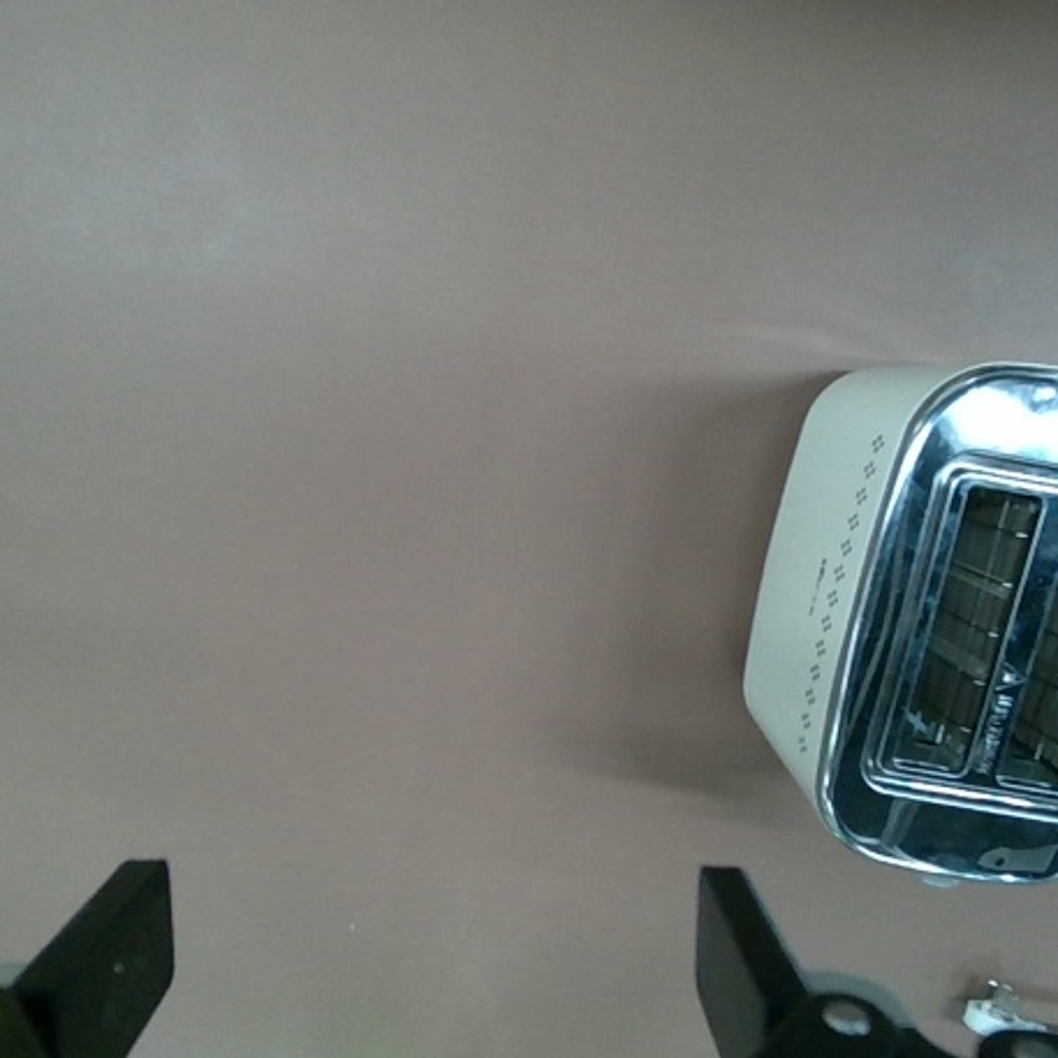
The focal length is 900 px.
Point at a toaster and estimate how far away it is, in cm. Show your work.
Pixel: (992, 542)
Edge pixels: (892, 862), (1044, 366)
Size in pixels = √((1044 − 892)² + (862 − 366)²) = 519 px
True size ≈ 24.3 cm
Depth = focal length × true size ÷ size in pixels = 900 × 24.3 ÷ 519 = 42.1 cm
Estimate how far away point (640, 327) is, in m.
0.563
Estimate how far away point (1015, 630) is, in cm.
41.9
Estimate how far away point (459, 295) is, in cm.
56.1
